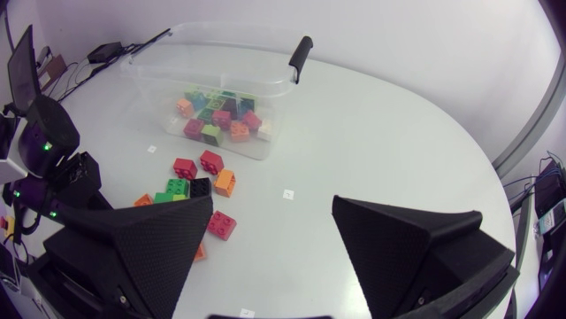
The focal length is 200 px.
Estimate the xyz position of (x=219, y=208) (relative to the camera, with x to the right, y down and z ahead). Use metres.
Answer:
(-0.085, 0.091, 0.293)

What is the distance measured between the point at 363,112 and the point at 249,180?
1.026ft

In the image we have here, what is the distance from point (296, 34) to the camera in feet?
0.994

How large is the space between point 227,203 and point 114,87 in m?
0.593

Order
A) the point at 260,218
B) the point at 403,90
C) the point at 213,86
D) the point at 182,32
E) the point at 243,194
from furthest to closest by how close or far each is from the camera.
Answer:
the point at 403,90 → the point at 182,32 → the point at 243,194 → the point at 260,218 → the point at 213,86

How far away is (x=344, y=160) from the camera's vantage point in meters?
0.358

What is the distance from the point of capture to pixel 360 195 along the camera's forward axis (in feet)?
1.033

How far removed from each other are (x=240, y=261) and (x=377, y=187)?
25.9 cm

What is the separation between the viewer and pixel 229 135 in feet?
1.024

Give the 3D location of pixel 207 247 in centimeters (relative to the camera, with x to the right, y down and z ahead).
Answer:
(-9.7, 14.2, 25.5)

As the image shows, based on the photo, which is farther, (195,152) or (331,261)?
(195,152)

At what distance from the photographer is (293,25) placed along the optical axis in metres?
0.529

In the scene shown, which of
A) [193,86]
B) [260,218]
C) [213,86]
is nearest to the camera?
[213,86]

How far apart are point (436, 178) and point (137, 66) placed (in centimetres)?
59.5

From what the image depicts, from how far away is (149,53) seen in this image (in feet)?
0.937

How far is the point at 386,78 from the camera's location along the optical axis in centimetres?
56.0

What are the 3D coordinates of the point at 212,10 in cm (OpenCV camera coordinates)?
(-21.1, -47.2, 54.1)

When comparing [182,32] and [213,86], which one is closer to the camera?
[213,86]

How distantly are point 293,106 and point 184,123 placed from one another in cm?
23.5

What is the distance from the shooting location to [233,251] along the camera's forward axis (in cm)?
25.5

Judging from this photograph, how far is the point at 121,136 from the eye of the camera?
371 mm

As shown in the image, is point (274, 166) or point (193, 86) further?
point (274, 166)

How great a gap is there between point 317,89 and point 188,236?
0.478 metres
